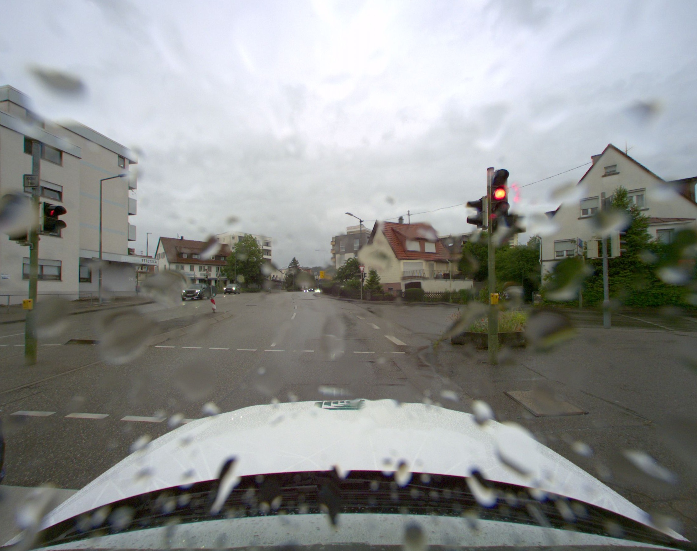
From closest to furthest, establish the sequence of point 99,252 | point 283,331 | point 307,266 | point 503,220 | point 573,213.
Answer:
point 503,220, point 283,331, point 573,213, point 99,252, point 307,266

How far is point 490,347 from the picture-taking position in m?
5.60

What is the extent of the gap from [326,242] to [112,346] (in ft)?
183

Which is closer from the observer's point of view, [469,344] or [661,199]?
[469,344]

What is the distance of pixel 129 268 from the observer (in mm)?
30634

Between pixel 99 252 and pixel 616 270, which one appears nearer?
pixel 616 270

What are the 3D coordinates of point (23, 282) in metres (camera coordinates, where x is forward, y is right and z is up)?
(20.15, -22.67, -0.47)

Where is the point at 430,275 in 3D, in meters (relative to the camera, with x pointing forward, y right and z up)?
(34.88, 9.19, 0.04)

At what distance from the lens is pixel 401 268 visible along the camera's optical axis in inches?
1301

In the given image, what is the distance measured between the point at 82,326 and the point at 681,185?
33249mm

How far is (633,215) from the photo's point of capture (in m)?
19.1

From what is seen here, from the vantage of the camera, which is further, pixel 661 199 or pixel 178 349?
pixel 661 199

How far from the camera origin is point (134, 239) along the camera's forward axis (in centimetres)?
3145

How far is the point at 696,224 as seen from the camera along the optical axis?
1947 cm

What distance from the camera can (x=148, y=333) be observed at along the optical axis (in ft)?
27.4

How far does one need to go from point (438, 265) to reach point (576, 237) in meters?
14.3

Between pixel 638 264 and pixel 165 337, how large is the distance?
24.6m

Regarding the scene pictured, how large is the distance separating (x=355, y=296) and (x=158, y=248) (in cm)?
6086

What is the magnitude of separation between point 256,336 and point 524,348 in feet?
22.5

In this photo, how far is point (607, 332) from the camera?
8.67 metres

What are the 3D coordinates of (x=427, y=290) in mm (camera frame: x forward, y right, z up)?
(30516, 7781, -1439)

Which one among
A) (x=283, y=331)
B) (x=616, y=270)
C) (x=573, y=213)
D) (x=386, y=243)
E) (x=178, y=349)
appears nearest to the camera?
(x=178, y=349)

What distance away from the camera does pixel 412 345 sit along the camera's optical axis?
8012 mm
